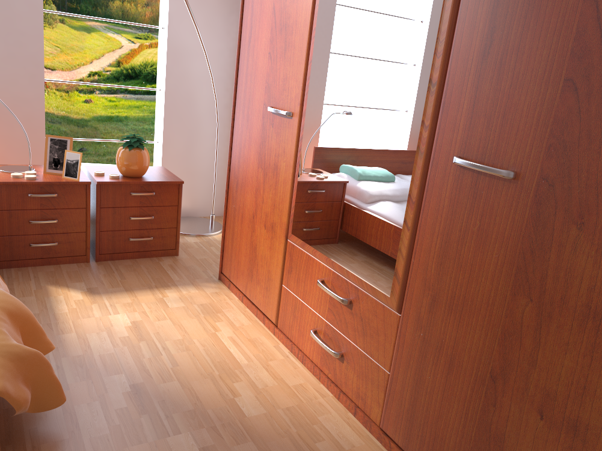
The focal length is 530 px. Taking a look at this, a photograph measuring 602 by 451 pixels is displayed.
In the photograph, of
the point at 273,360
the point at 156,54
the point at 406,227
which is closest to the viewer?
the point at 406,227

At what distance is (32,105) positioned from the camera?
3.00m

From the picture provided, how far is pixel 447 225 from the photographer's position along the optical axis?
1.37 metres

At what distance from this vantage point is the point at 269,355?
6.77 ft

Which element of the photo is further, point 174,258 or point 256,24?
point 174,258

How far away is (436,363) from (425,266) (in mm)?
258

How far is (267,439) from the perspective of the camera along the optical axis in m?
1.60

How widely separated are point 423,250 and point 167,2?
254 centimetres

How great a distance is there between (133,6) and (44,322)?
362 centimetres

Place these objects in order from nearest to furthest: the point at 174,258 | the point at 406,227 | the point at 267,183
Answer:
the point at 406,227 → the point at 267,183 → the point at 174,258

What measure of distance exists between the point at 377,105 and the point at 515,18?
483mm

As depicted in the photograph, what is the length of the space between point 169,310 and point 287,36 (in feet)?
4.08

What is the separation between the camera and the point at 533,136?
45.0 inches

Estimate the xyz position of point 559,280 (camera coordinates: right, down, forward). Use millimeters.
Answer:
(537, 114, 1106)

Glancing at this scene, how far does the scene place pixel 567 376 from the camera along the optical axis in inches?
43.4

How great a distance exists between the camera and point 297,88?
1.97 metres

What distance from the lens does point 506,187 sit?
1.21 m

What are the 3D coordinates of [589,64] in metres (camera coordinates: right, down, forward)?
(0.56, -0.31, 1.03)

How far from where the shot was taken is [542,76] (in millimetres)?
1120

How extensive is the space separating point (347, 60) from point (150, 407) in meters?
1.26

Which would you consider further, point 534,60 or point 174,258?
point 174,258

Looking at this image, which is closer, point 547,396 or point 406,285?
point 547,396

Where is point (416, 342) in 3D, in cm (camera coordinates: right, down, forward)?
(32, 33, 149)
